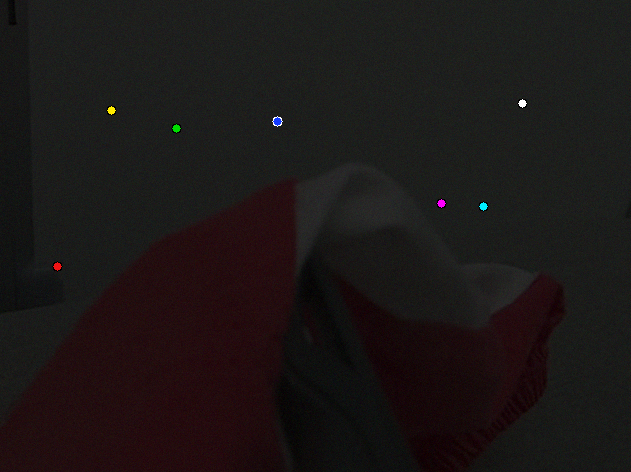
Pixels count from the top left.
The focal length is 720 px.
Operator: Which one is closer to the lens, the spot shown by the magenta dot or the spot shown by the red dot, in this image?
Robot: the spot shown by the red dot
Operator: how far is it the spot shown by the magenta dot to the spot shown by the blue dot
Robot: 28.7 cm
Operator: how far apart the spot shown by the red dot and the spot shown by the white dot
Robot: 61.2 cm
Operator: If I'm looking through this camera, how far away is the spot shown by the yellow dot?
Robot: 64.1 cm
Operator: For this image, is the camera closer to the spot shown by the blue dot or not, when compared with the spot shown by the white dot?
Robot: yep
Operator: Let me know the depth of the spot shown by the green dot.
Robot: 68.4 cm
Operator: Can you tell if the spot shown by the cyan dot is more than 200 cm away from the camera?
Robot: nope
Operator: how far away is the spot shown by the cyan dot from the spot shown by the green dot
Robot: 47.4 cm
